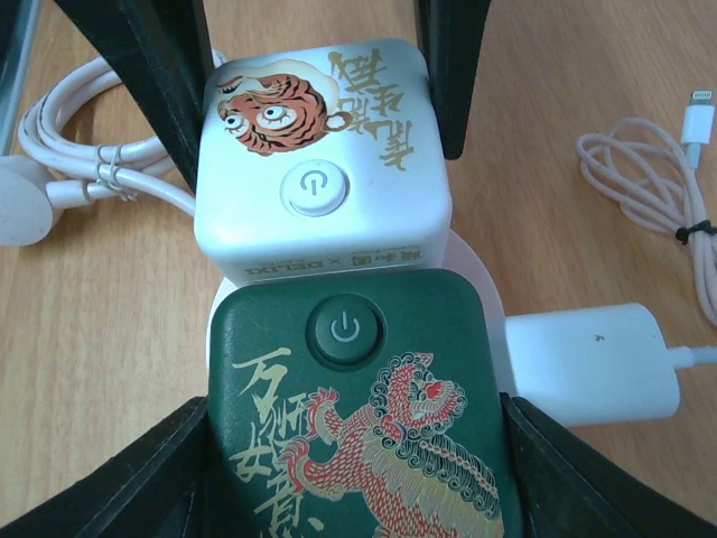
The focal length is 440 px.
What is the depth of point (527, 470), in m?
0.077
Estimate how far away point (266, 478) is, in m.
0.077
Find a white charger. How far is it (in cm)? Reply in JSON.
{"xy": [588, 364], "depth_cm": 9.8}
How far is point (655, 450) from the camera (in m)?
0.153
